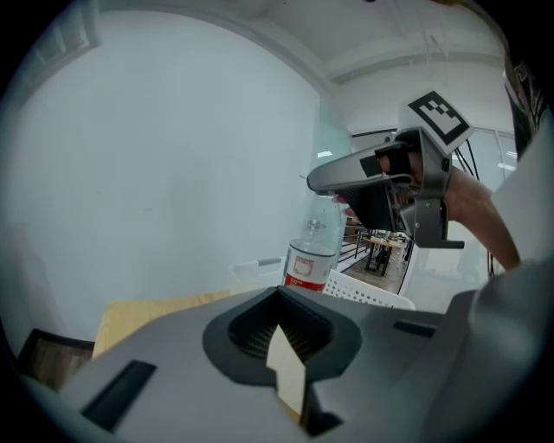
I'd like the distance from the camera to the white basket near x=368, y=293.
26.8 cm
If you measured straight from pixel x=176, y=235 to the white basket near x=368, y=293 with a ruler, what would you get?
82.2 cm
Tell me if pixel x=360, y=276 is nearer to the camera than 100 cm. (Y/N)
N
